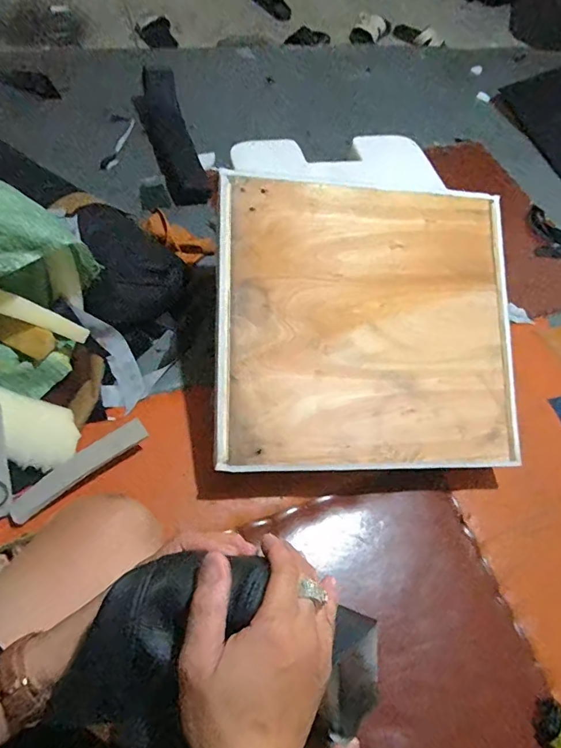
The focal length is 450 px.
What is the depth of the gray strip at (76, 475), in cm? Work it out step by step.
Edges: (8, 516), (143, 424)
Actual span: about 26.7 cm
Span in the image = sqrt((143 - 8)^2 + (516 - 424)^2) = 163 px
Depth = focal length * actual span / span in the image = 450 * 26.7 / 163 = 73.7 cm
